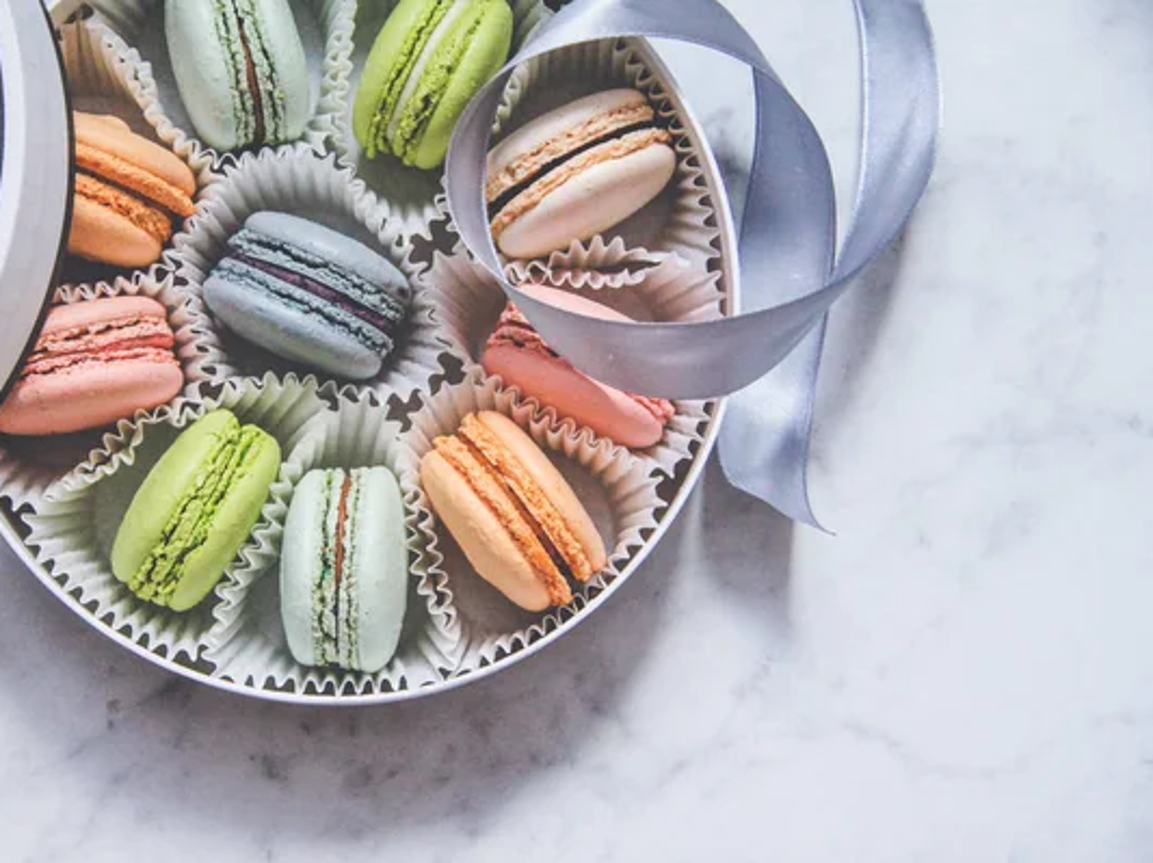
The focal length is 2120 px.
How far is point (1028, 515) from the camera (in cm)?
51.6
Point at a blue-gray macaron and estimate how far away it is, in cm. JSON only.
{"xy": [345, 569], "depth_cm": 46.4}
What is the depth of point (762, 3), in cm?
51.6
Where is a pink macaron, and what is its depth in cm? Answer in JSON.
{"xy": [567, 379], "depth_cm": 47.4}
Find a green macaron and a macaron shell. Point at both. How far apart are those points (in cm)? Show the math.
Green macaron: at (195, 511), depth ≈ 46.4 cm
Macaron shell: at (379, 567), depth ≈ 46.3 cm
Difference across the image ≈ 4.2 cm
Depth difference = 46.4 - 46.3 = 0.1 cm
Straight-line distance = √(difference across the image² + depth difference²) = √(4.2² + 0.1²) = 4.2 cm
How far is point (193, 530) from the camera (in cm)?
46.5
